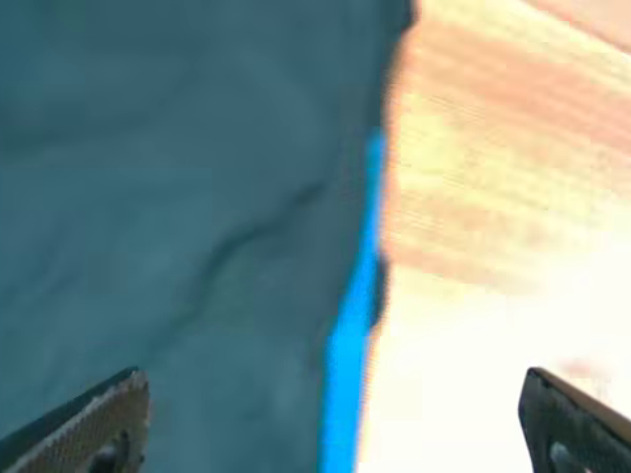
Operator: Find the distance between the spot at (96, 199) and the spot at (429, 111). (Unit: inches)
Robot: 8.6 inches
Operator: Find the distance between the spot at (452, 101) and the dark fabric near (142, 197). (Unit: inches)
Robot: 8.8 inches
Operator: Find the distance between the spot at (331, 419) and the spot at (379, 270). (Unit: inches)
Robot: 3.6 inches
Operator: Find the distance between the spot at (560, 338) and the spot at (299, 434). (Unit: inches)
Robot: 7.6 inches
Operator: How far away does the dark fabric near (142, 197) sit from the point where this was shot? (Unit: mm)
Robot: 190 millimeters
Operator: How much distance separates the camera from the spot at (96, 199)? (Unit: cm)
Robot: 18.9 centimeters
